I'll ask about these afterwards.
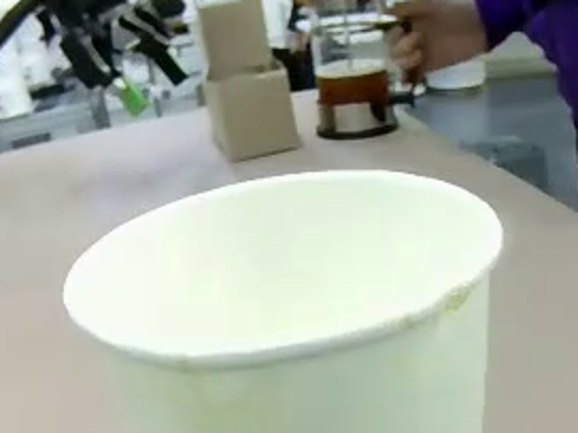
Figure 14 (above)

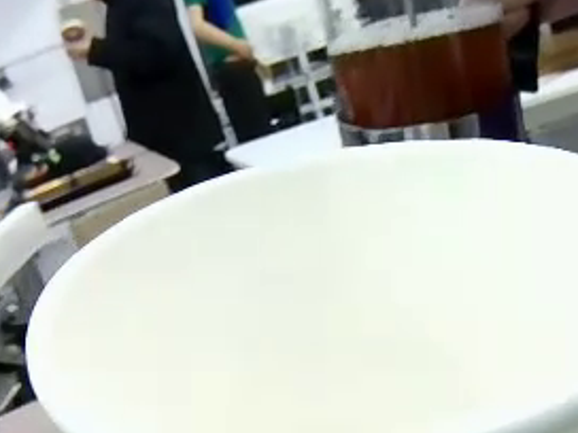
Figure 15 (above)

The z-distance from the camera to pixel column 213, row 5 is 4292 mm.
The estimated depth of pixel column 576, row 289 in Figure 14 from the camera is 461 mm.
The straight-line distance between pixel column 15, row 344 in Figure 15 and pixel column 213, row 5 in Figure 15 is 4011 mm.
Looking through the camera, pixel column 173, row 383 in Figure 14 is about 119 mm away.
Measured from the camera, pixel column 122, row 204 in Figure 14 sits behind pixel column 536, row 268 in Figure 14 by 286 mm.
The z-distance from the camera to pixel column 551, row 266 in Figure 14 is 498 mm.
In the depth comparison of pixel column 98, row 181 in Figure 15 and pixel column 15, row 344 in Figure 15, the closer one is pixel column 15, row 344 in Figure 15.
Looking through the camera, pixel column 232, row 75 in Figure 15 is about 4410 mm away.
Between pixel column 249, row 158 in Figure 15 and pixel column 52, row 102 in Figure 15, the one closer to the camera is pixel column 249, row 158 in Figure 15.
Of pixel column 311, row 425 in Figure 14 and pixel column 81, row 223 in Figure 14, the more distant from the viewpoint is pixel column 81, row 223 in Figure 14.
